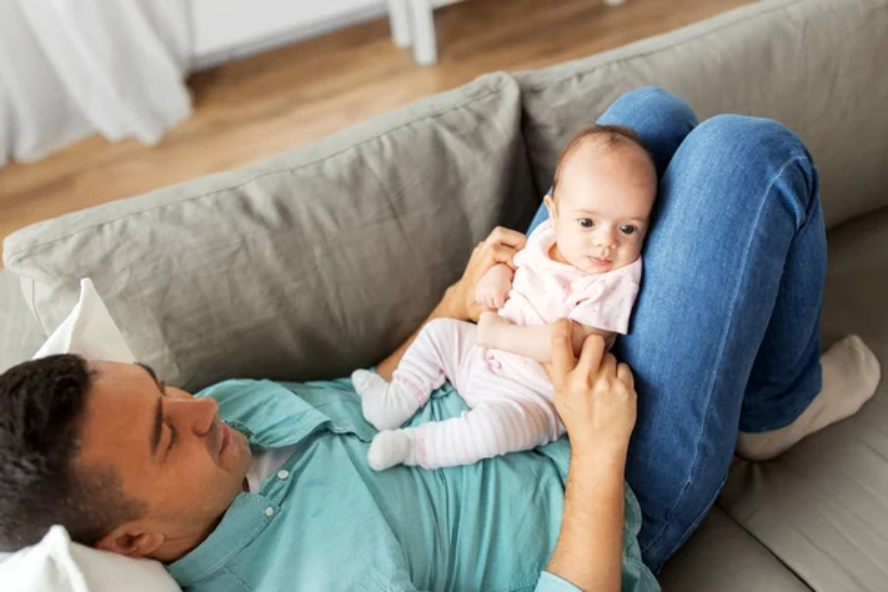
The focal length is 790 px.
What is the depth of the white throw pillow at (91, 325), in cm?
106.8
